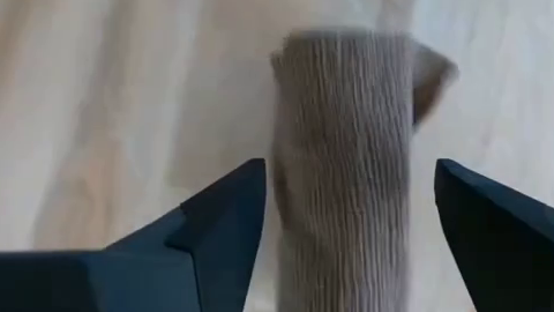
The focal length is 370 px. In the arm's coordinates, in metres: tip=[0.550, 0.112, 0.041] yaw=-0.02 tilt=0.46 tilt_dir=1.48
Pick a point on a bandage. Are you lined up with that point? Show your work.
Bandage: at (345, 155)
Where the gripper would land: (354, 173)
Error right in the picture: about -0.003 m
Error up in the picture: about 0.005 m
Picture right, in the arm's axes = (cos(yaw), sin(yaw)) = (cos(-0.02), sin(-0.02)) = (1.000, -0.020)
Picture up, in the arm's axes = (-sin(yaw), cos(yaw)) = (0.020, 1.000)
Move = error right * picture right + error up * picture up = -0.003 * (1.000, -0.020) + 0.005 * (0.020, 1.000) = (-0.003, 0.005) m
New position = tip + move = (0.550, 0.112) + (-0.003, 0.005) = (0.547, 0.117) m
Length of the move = sqrt((-0.003)^2 + 0.005^2) = 0.006 m
Lined up (within 0.02 m)? 0.006 < 0.02, so yes
